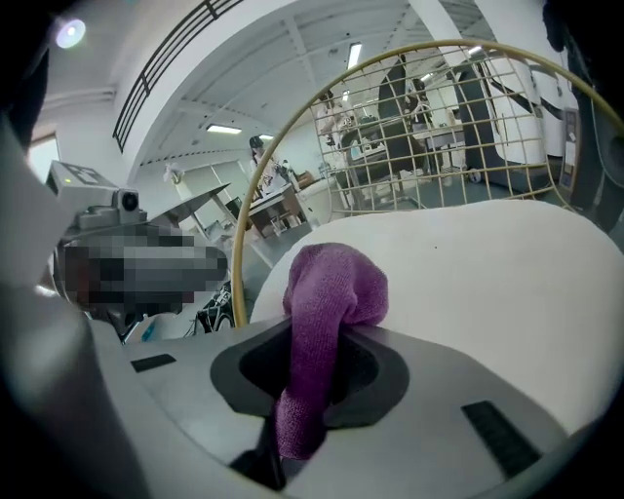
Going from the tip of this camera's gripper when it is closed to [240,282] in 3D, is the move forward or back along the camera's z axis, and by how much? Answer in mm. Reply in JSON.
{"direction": "forward", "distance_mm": 57}

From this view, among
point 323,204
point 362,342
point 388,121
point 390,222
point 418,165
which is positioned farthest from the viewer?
point 323,204

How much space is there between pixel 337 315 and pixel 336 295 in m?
0.011

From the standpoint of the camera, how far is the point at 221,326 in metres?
0.704

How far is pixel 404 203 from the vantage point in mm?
1147

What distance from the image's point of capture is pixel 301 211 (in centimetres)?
208.5

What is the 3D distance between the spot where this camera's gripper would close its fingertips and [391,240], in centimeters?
14.3

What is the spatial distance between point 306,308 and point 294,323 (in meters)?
0.012

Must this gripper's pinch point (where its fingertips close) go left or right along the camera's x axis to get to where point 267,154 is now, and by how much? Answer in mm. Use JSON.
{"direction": "left", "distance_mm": 76}

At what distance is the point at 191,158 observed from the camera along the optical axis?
3.359 metres

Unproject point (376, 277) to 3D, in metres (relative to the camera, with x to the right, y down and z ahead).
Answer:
(0.043, 0.022, 0.095)

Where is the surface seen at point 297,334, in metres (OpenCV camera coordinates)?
(-0.009, 0.052, 0.078)

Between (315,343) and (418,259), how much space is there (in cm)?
13.8

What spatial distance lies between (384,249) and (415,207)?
1159 millimetres

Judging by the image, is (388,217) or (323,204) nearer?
(388,217)

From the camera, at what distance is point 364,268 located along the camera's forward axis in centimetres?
9.5

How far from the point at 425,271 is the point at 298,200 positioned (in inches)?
80.27

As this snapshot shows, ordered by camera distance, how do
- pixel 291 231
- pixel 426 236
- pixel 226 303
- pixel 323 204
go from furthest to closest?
pixel 291 231 > pixel 323 204 > pixel 226 303 > pixel 426 236

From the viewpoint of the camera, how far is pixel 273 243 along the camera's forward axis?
5.705 ft

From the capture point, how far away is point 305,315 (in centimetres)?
7.9

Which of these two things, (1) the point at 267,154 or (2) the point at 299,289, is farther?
(1) the point at 267,154

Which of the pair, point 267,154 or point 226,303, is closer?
point 267,154

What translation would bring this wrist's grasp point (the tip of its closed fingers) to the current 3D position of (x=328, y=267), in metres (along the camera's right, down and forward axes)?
(0.016, -0.039, -0.017)

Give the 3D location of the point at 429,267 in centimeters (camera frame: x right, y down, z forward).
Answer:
(11.9, 2.3, 12.9)

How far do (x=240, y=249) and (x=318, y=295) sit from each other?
0.146 m

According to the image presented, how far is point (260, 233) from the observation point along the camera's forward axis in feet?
6.822

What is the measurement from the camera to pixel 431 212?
0.187m
